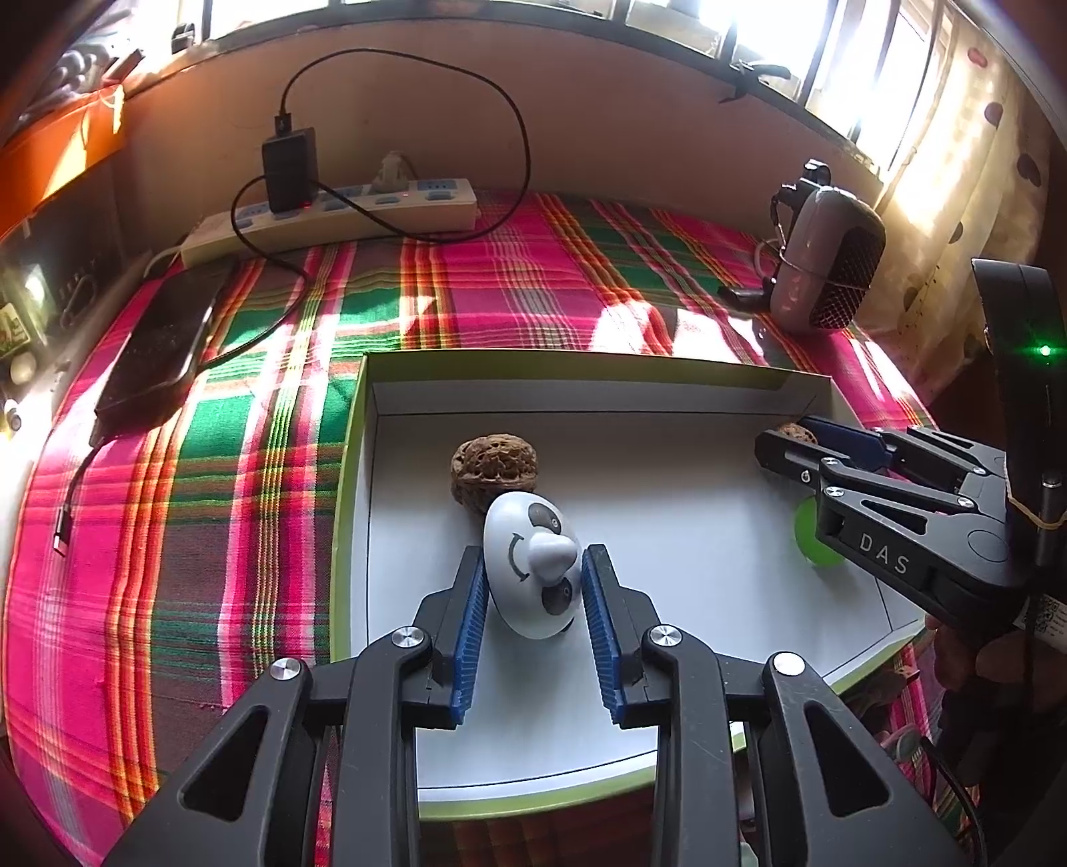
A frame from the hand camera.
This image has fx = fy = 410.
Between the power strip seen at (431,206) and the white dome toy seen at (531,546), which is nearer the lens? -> Looks like the white dome toy.
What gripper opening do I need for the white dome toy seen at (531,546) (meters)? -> It's about 0.027 m across.
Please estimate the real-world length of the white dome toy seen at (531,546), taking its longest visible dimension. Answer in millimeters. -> Roughly 43 mm at its longest.
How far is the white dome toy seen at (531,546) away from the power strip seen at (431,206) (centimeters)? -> About 27.2 cm, straight-line.
